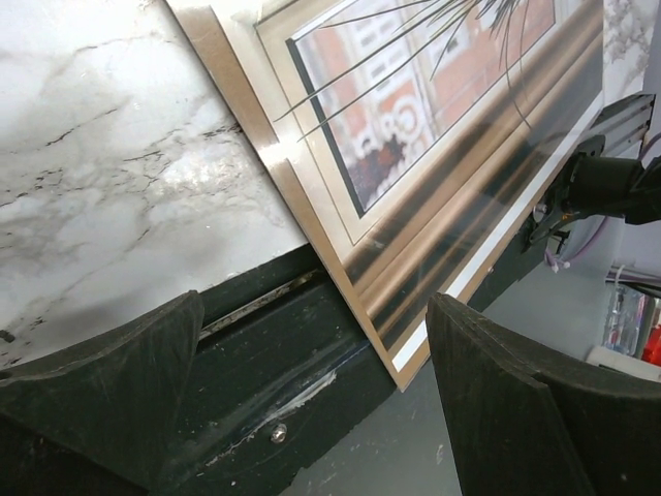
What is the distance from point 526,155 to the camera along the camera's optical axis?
0.359m

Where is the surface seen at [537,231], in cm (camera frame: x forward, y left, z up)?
(41.8, -21.2, 2.2)

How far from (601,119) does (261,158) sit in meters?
0.489

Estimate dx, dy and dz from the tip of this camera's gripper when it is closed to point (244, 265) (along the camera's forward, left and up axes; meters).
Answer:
(0.046, 0.037, 0.013)

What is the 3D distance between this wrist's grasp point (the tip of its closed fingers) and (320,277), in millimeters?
90

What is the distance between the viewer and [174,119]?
0.154 metres

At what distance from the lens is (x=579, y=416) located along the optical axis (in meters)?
0.058

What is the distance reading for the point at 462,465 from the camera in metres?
0.110

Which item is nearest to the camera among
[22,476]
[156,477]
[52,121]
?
[22,476]

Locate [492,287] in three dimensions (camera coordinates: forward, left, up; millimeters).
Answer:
(391, -154, -34)

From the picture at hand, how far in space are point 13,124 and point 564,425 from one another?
162 millimetres

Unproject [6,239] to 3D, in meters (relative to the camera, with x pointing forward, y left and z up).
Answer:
(0.130, 0.106, 0.004)

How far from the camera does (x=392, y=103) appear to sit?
0.750 ft

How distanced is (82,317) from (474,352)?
0.140 metres

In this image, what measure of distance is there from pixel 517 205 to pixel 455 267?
0.340 feet

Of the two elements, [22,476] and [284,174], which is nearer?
[22,476]

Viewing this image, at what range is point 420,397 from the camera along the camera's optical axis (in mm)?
351

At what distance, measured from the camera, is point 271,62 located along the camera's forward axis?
173 millimetres

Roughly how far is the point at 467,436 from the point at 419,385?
25.1 cm

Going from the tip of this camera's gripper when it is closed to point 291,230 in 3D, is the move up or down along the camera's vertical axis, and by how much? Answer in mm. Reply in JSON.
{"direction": "up", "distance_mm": 30}

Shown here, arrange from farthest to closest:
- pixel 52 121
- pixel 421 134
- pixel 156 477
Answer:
pixel 421 134 → pixel 52 121 → pixel 156 477

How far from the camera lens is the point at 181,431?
7.69 inches

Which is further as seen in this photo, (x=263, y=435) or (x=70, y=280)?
(x=263, y=435)

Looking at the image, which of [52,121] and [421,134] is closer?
[52,121]

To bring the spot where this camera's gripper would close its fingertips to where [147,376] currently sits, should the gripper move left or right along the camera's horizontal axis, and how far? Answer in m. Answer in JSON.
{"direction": "left", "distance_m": 0.041}

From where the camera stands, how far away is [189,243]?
0.174 m
